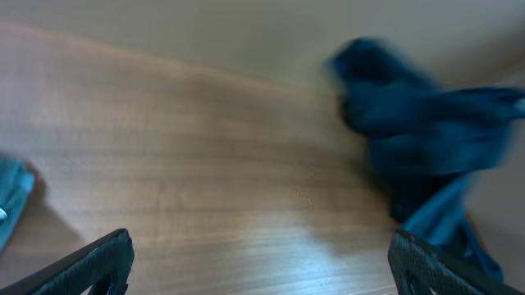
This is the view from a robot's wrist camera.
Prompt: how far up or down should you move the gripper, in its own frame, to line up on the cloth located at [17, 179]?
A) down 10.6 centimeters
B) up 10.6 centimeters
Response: A) down 10.6 centimeters

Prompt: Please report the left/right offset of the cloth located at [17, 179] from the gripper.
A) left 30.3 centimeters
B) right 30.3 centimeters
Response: A) left 30.3 centimeters

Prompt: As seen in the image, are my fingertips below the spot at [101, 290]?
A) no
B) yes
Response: A) no

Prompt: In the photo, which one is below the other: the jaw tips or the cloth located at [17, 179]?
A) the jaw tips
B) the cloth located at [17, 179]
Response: A) the jaw tips

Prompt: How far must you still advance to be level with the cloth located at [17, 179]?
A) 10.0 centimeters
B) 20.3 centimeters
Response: B) 20.3 centimeters

